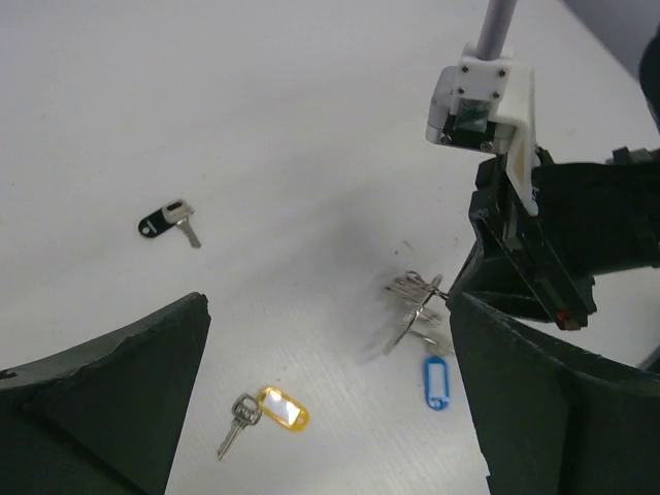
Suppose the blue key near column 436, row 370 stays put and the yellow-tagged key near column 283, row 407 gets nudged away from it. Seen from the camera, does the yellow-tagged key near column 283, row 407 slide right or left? Left.
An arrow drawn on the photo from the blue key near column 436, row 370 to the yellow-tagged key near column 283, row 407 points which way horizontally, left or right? Left.
